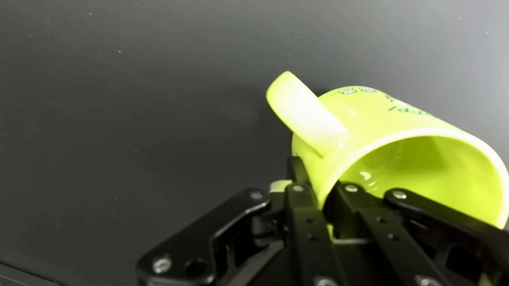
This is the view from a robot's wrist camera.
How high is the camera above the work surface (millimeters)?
240
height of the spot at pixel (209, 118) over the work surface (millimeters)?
0
